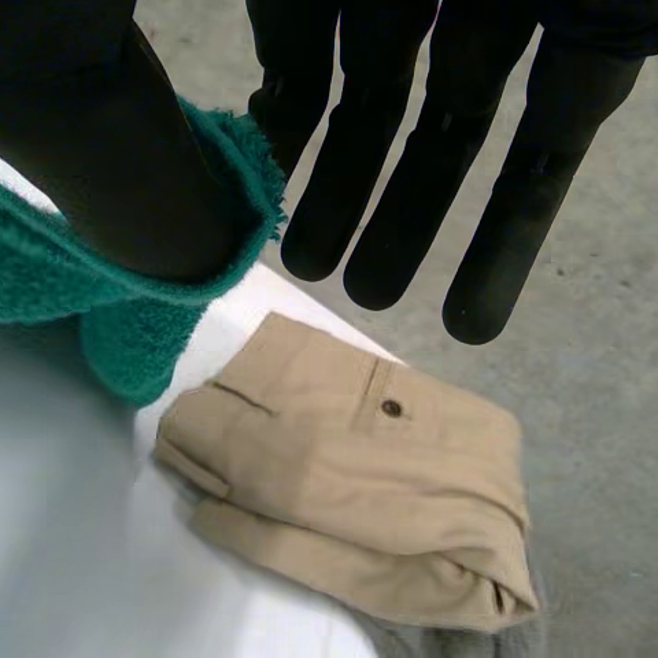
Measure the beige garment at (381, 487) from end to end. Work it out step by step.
Actual size ≈ 21.7 cm
Endpoints: (175, 402), (524, 546)
Apparent size = √((524 − 175)² + (546 − 402)²) = 378 px
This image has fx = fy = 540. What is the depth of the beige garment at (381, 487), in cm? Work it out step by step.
Distance from the camera = focal length × actual size ÷ apparent size = 540 × 21.7 ÷ 378 = 31.0 cm
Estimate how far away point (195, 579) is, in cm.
29.4
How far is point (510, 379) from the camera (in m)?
0.700
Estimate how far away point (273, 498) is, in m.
0.295
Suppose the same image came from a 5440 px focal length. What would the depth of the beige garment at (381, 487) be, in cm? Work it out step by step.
Distance from the camera = focal length × actual size ÷ apparent size = 5440 × 21.7 ÷ 378 = 312.3 cm
